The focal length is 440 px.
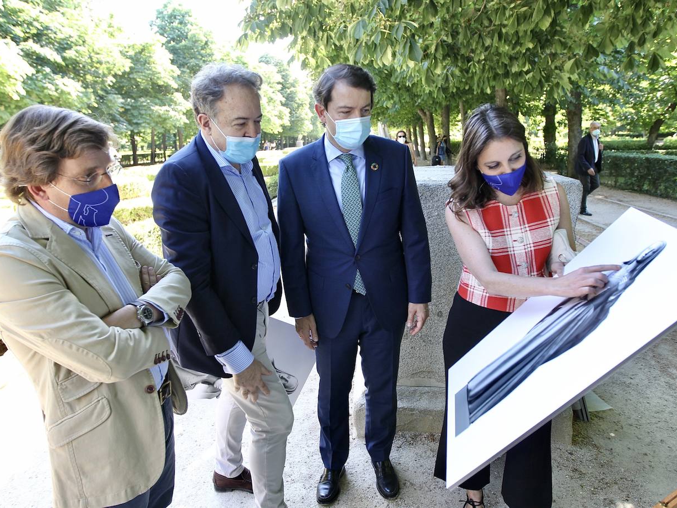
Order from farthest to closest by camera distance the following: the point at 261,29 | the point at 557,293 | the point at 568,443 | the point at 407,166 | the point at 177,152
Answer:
the point at 261,29, the point at 568,443, the point at 407,166, the point at 177,152, the point at 557,293

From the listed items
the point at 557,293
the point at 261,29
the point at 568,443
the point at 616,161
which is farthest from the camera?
the point at 616,161

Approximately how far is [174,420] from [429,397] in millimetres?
2048

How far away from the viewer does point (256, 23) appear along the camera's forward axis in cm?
404

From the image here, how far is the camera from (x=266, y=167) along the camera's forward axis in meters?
22.5

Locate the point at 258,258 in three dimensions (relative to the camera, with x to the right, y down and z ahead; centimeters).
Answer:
(-37, 2, 201)

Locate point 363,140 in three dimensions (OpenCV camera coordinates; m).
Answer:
(0.12, -0.56, 2.18)

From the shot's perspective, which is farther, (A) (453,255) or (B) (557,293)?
(A) (453,255)

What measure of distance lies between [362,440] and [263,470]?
1074mm

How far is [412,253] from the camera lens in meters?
2.31

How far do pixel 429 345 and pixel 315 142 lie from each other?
1679mm

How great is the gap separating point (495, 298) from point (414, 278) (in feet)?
1.44

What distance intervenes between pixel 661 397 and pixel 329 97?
339 cm

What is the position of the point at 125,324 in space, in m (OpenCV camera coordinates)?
(-0.70, 0.23, 1.44)

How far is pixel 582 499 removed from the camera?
8.13 feet

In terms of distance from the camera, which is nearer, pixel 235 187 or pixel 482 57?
pixel 235 187

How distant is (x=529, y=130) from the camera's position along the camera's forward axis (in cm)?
2501

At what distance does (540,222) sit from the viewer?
196 cm

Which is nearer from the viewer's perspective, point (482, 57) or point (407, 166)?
point (407, 166)

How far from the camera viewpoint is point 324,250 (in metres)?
2.27

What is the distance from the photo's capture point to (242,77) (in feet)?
6.20

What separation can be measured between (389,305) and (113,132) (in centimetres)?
150

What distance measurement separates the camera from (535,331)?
1581mm
